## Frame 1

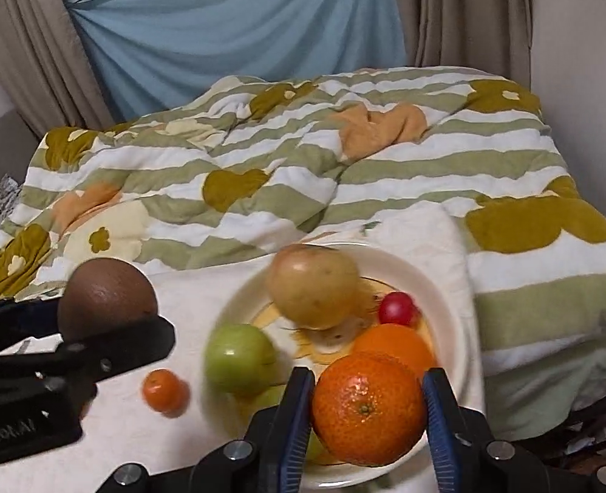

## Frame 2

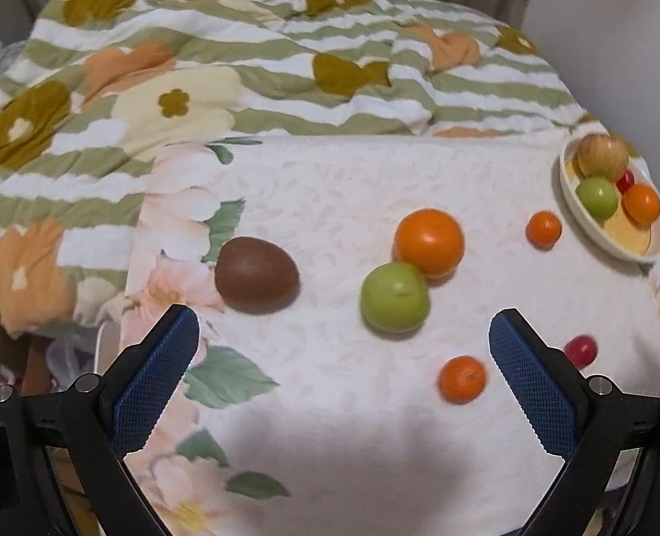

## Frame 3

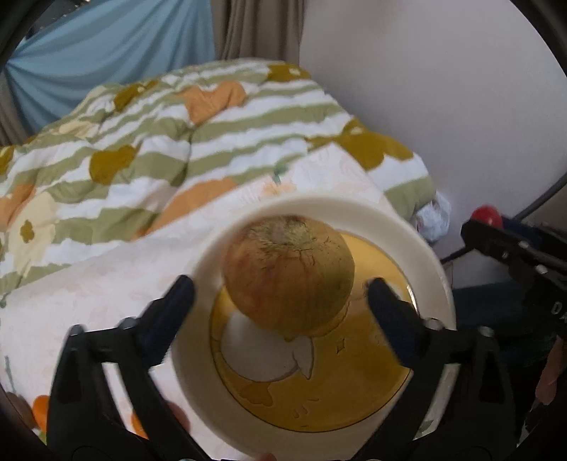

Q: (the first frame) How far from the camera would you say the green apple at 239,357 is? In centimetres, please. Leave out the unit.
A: 24.5
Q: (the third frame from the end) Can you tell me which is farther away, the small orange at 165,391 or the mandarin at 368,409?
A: small orange
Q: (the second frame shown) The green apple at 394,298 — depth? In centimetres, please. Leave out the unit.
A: 23.9
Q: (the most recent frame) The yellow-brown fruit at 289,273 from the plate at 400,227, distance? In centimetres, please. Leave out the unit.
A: 10.8
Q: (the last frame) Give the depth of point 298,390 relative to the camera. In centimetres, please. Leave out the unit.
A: 11.2
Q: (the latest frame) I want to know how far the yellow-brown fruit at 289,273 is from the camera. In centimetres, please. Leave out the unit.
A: 9.4
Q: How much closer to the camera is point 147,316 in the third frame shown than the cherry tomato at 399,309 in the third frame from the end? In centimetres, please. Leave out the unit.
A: 19.3
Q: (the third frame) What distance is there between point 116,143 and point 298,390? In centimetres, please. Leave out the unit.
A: 72.0
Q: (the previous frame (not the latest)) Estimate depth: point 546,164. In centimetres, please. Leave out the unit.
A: 37.3
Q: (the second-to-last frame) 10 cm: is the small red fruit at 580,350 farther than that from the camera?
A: yes
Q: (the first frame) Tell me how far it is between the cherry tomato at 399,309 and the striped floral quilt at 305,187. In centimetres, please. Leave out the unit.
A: 46.5
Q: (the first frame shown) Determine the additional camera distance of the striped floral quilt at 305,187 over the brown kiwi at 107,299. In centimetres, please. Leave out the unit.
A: 55.3
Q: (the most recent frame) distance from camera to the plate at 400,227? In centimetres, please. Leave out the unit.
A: 15.3
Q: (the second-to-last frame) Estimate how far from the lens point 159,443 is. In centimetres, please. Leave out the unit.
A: 21.9
